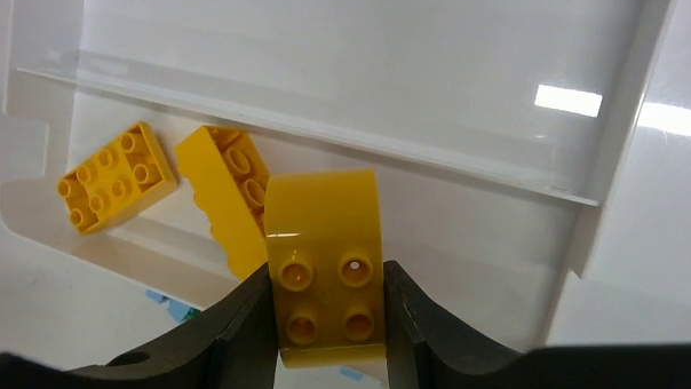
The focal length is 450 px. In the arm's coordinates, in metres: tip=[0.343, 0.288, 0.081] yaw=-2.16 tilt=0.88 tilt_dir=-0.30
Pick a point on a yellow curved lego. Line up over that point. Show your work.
Yellow curved lego: at (324, 267)
Where the gripper would land: (333, 271)
Offset right in the image ≈ 0.007 m
Offset up in the image ≈ 0.006 m
Image right, in the arm's axes = (cos(yaw), sin(yaw)) = (cos(-2.16), sin(-2.16)) = (-0.556, -0.831)
Image up, in the arm's axes = (-sin(yaw), cos(yaw)) = (0.831, -0.556)
Move = offset right × image right + offset up × image up = 0.007 × (-0.556, -0.831) + 0.006 × (0.831, -0.556) = (0.001, -0.009) m
Target = tip + move = (0.343, 0.288) + (0.001, -0.009) = (0.344, 0.279) m
Distance to move = √(0.001² + (-0.009)²) = 0.009 m
Lined up before the move (within 0.02 m)? 0.009 < 0.02, so yes
